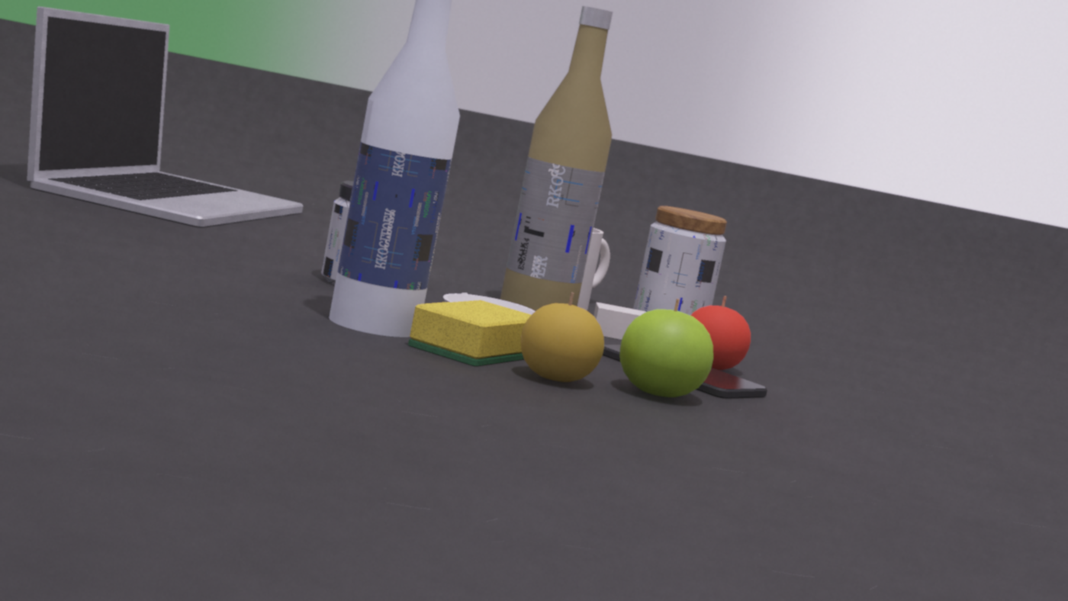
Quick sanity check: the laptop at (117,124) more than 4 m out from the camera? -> Nope
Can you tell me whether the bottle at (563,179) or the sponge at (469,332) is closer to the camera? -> sponge
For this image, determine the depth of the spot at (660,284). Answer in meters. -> 1.6
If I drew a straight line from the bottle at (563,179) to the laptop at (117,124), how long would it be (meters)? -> 0.7
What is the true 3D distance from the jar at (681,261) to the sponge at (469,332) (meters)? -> 0.4
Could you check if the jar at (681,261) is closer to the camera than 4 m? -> Yep
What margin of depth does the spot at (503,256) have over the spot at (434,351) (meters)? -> 0.7
